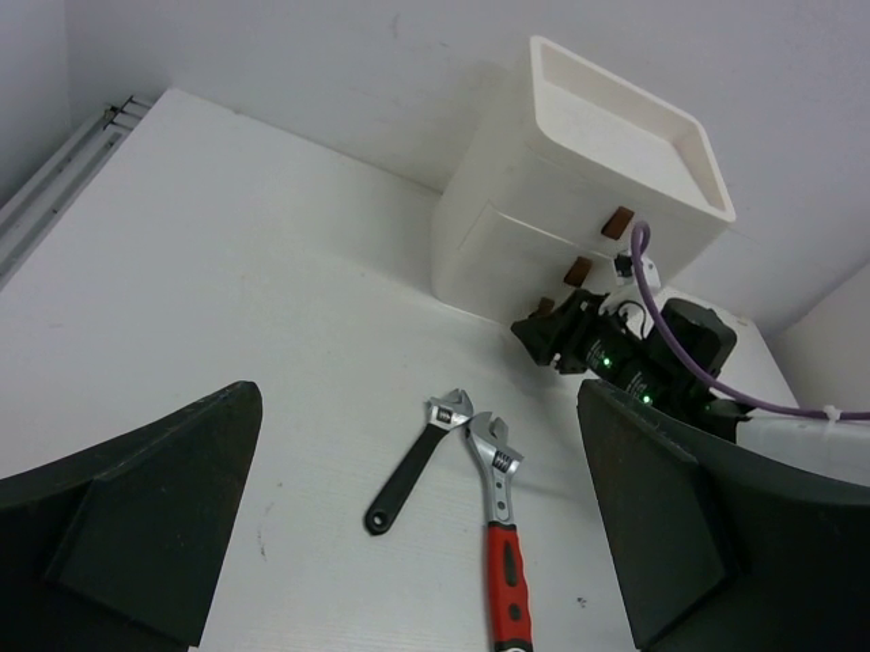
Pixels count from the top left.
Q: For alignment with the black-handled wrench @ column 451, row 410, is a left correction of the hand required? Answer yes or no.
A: No.
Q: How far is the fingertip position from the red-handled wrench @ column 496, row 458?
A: About 40.4 cm.
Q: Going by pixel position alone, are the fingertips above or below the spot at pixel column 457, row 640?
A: Above.
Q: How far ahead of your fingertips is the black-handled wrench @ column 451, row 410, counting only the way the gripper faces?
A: About 20.4 cm.
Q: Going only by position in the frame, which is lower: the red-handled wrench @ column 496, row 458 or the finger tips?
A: The red-handled wrench @ column 496, row 458.
